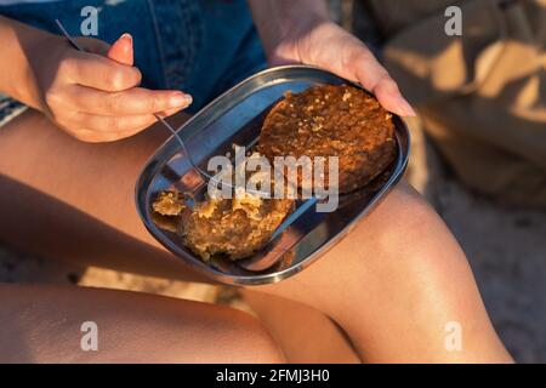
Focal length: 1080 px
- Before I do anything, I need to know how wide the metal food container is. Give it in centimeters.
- Around 13.8 cm, I'd say.
